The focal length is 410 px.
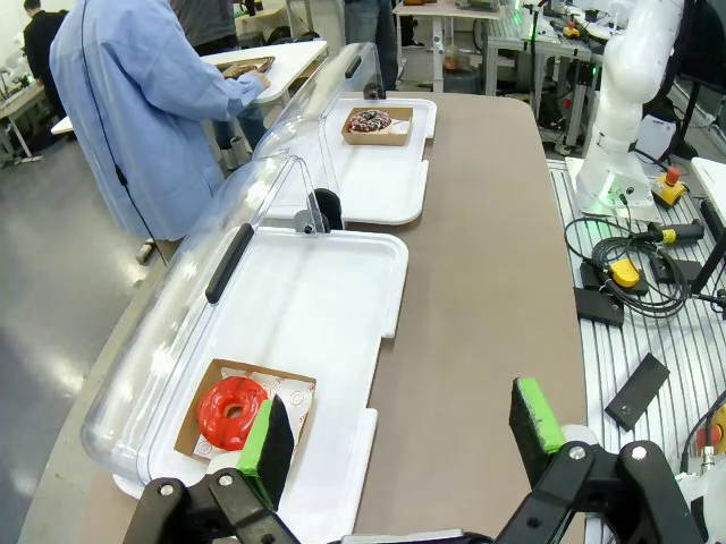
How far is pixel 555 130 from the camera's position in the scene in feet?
7.525

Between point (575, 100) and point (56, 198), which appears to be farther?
point (56, 198)

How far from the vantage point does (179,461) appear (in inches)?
16.14

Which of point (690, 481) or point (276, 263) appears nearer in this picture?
point (690, 481)

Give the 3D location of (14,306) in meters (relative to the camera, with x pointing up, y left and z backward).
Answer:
(-0.173, 2.102, -1.840)

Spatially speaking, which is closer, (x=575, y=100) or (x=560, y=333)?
(x=560, y=333)

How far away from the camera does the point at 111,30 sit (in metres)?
0.531

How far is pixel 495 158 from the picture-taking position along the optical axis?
2.570 ft

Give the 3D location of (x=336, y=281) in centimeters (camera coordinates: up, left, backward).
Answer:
(-0.5, 3.7, -59.3)

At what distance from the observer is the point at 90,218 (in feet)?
7.601

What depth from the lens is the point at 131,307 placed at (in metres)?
1.761

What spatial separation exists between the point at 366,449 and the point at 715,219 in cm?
127.9

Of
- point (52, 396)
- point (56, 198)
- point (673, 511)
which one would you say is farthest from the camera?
point (56, 198)

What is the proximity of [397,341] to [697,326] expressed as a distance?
64.2 centimetres

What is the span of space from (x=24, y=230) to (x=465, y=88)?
3317 millimetres

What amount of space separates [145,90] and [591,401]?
962mm

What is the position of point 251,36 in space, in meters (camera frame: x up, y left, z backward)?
(2.127, 0.977, -3.103)

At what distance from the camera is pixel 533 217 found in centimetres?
66.1

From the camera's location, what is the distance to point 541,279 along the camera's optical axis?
57.2 cm

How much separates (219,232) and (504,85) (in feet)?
9.327

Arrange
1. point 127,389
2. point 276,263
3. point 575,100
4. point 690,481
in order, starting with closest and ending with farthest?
point 127,389 < point 690,481 < point 276,263 < point 575,100

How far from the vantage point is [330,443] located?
0.437 m

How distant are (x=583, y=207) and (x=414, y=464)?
0.752m
